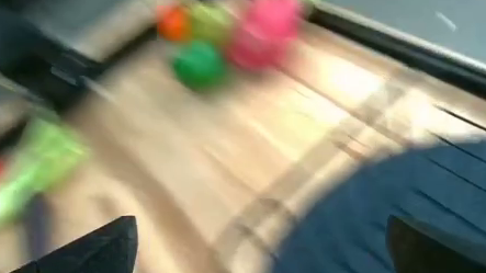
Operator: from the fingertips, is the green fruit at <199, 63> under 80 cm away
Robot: Yep
